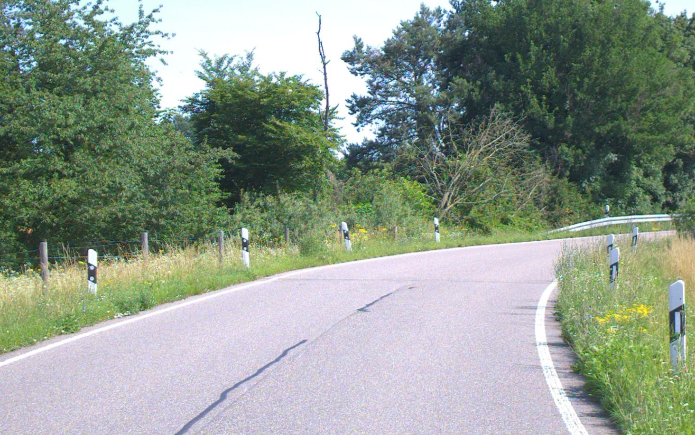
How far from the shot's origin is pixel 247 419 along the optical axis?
1183cm

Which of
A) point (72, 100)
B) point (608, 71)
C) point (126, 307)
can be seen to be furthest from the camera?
point (608, 71)

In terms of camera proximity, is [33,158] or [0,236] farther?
[33,158]

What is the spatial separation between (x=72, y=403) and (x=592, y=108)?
65.6 metres

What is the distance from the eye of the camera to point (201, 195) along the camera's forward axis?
54.5 m

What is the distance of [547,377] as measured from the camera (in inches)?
590

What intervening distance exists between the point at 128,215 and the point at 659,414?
1649 inches

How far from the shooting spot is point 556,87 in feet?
250

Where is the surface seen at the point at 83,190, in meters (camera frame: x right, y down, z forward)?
(-8.02, -0.83, 49.44)

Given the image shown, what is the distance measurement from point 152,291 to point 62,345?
19.8 feet

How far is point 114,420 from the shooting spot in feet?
39.3

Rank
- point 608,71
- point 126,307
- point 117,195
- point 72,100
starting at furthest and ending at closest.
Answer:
point 608,71
point 117,195
point 72,100
point 126,307

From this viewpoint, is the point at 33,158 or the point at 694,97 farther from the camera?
the point at 694,97

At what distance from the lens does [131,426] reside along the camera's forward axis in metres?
11.5

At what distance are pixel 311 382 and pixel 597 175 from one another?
64301mm

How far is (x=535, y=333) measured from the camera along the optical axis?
19965 mm

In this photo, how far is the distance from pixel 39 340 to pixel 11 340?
814 millimetres

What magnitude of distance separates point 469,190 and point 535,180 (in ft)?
25.5

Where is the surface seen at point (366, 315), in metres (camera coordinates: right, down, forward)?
(0.26, 1.35, 22.59)

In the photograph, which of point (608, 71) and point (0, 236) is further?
point (608, 71)

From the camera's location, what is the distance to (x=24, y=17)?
57.4 metres

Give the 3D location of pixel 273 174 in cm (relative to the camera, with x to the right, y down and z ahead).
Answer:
(-277, -159, 6133)

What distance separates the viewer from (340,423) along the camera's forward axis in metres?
11.7
